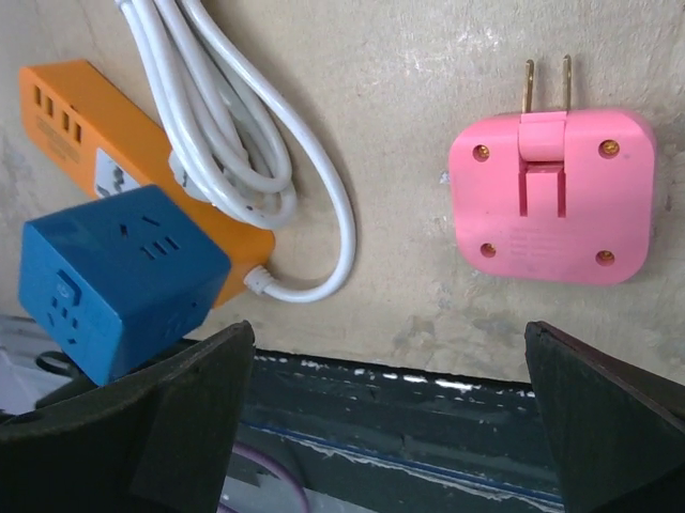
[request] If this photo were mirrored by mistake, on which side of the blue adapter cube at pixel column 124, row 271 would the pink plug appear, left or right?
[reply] Left.
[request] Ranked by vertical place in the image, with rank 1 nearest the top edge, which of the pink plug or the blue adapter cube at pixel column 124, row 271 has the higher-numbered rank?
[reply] The blue adapter cube.
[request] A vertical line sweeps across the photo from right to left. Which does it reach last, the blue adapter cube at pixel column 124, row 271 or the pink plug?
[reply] The blue adapter cube.
